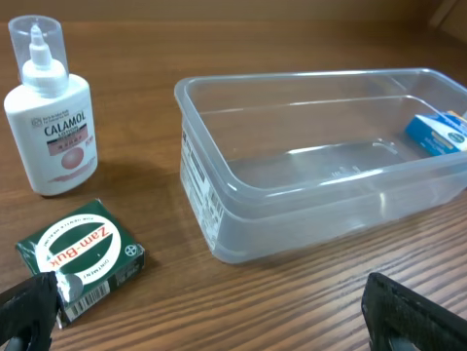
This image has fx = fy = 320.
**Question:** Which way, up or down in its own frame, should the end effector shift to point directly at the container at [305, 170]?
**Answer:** Down

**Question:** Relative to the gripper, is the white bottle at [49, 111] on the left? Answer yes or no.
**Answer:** Yes

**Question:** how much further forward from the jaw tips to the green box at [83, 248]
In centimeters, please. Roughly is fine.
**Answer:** 10cm

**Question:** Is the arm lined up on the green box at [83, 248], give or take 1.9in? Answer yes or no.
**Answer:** No

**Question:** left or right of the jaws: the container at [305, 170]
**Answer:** Right

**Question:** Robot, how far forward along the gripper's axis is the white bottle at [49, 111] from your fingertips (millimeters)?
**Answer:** 144mm

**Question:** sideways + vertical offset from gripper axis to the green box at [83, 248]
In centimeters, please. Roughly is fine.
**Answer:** Left 9cm / down 7cm

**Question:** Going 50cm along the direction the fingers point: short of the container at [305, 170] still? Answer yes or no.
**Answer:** No

